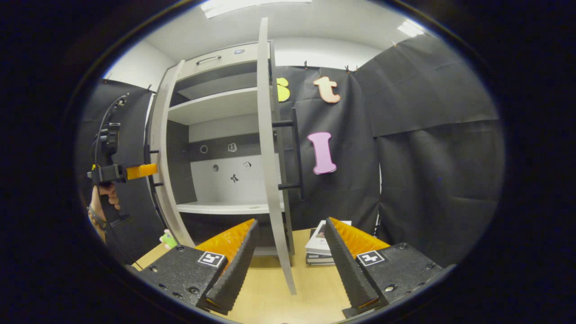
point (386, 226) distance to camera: 89.2 centimeters.
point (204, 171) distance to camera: 70.5 centimeters.
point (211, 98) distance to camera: 41.3 centimeters.
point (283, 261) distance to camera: 19.1 centimeters.
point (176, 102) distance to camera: 48.1 centimeters.
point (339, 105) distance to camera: 97.3 centimeters.
